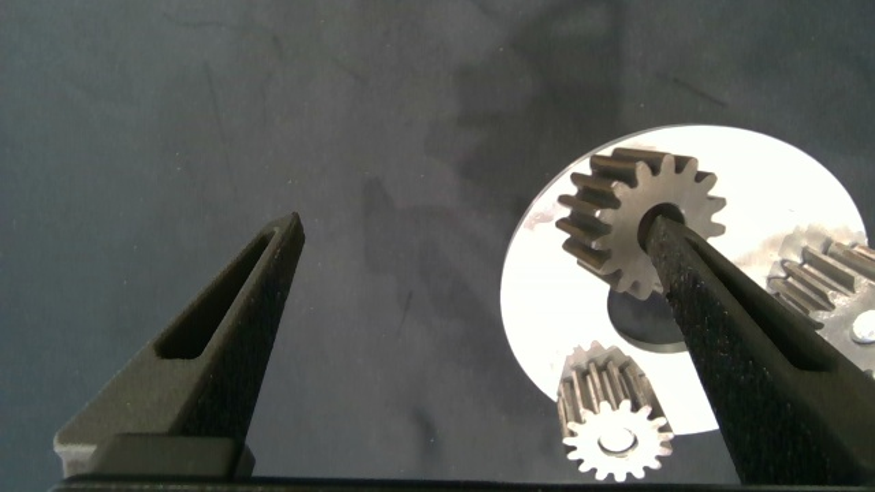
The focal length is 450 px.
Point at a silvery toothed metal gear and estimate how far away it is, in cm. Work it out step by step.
Location: (643, 185)
Endpoints: (582, 265), (694, 159)
Size in pixels = √((694 − 582)² + (265 − 159)²) = 154 px
True size ≈ 4.0 cm
Distance = focal length × true size / size in pixels = 450 × 4.0 / 154 = 11.7 cm
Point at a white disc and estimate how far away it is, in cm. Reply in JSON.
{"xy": [782, 192], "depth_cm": 15.8}
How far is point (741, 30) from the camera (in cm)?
15.0
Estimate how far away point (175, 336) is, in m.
0.082
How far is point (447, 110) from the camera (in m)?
0.171
